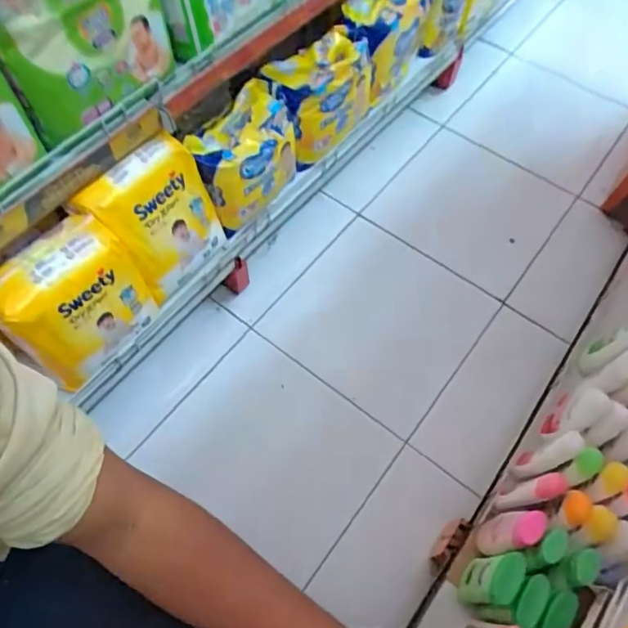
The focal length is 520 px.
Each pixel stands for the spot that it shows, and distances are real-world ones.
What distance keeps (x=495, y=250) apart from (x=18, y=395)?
1349 millimetres

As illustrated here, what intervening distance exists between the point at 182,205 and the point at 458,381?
25.39 inches

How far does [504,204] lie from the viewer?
4.657 ft

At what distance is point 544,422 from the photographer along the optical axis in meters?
0.902

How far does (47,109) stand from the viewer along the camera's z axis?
2.119 feet

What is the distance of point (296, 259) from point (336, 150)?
0.251 meters

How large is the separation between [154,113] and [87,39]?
6.28 inches

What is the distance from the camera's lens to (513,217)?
1414mm

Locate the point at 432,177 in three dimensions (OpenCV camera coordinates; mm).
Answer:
(326, -375, 1439)

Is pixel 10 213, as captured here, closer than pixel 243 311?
Yes

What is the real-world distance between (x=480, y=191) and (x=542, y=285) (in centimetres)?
30.4

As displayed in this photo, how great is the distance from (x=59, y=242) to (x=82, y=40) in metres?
0.263

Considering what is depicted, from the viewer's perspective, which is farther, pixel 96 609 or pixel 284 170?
pixel 284 170

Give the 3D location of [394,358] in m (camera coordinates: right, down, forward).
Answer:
(0.172, 0.095, 1.117)

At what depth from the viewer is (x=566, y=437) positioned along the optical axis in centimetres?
74.8

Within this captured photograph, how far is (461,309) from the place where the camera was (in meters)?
1.146

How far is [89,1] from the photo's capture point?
0.568m

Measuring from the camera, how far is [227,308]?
3.617 ft

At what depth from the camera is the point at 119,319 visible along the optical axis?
32.59 inches

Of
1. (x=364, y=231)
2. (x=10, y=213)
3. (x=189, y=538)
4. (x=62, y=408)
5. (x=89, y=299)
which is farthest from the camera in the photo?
(x=364, y=231)

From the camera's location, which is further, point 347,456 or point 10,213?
point 347,456

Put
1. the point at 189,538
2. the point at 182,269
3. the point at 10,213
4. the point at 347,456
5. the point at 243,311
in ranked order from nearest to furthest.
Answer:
the point at 189,538
the point at 10,213
the point at 182,269
the point at 347,456
the point at 243,311

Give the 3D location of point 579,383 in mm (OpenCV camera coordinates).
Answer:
(443, 117, 872)
